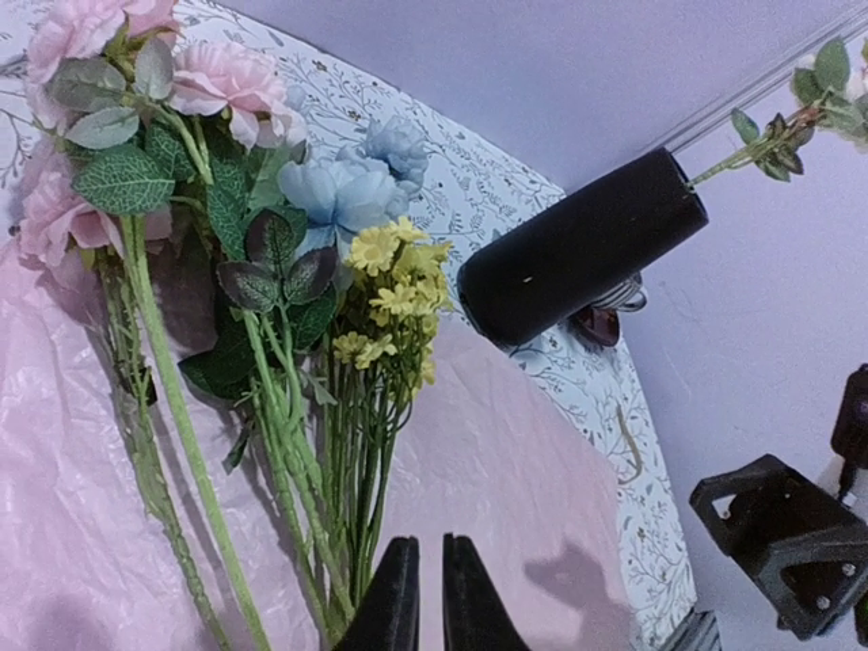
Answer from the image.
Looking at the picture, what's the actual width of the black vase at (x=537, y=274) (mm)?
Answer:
80
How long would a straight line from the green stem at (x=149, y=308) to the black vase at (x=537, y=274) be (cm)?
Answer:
28.3
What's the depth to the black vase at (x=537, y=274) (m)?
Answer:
0.363
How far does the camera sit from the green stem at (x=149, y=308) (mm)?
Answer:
170
